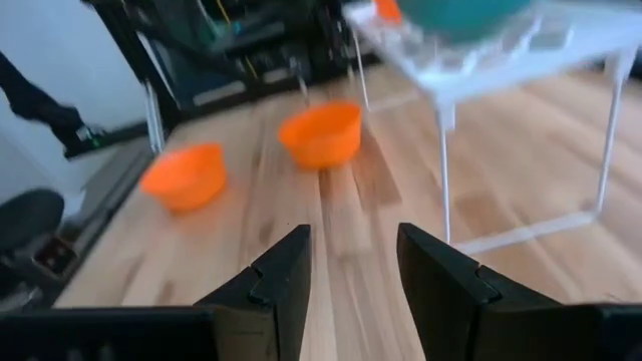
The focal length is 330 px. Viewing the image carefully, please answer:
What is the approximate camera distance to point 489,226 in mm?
289

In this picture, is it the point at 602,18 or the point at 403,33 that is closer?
the point at 602,18

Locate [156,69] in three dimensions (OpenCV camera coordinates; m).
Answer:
(-0.369, -0.244, 0.704)

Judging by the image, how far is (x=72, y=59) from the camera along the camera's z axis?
8.401 ft

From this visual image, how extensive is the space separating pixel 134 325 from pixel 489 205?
325mm

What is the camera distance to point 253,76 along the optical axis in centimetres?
75.9

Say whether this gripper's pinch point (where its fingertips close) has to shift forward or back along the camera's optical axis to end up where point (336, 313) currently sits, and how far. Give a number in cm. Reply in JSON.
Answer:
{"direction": "forward", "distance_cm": 15.3}

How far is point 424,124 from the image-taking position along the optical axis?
0.46 meters

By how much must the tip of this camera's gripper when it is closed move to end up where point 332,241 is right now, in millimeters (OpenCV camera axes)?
(-4, 42, 219)

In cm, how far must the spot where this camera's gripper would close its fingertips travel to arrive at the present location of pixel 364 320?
16.8

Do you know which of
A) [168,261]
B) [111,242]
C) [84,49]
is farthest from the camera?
[84,49]

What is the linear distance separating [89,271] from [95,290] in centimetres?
4.6

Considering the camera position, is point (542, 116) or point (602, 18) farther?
point (542, 116)

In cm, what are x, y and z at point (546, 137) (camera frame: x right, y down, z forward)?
(24.9, -4.9, 36.5)

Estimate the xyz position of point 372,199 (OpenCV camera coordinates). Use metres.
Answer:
(0.052, 0.019, 0.361)

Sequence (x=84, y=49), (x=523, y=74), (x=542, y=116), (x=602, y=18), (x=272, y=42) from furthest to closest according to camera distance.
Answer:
(x=84, y=49), (x=272, y=42), (x=542, y=116), (x=602, y=18), (x=523, y=74)

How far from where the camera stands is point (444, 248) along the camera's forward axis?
8.5cm

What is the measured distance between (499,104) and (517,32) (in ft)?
0.78

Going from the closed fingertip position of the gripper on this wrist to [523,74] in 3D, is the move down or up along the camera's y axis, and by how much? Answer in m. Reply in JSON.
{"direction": "up", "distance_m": 0.079}

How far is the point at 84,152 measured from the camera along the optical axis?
31.17 inches

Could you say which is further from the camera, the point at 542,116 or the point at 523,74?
the point at 542,116

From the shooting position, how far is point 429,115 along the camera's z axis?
0.47m

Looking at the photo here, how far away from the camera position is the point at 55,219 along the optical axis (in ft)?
4.25

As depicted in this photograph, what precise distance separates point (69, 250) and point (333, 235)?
334 millimetres

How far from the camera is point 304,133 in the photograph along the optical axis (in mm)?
498

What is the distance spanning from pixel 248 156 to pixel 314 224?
22.8 centimetres

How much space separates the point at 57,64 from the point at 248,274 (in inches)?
128.54
